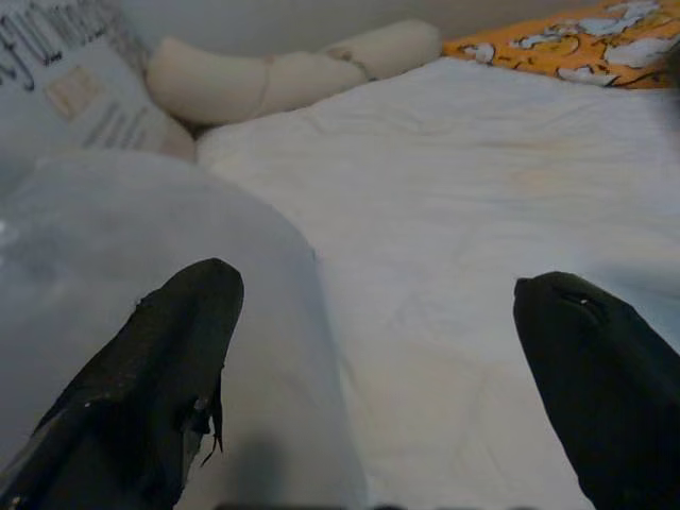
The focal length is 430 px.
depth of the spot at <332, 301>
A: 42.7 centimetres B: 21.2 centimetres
A
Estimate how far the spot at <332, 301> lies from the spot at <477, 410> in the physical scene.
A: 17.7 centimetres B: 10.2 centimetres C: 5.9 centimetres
A
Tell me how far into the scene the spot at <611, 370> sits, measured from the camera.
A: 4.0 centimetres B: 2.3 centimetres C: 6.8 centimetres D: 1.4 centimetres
C
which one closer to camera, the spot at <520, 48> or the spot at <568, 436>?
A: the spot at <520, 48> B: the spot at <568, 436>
B
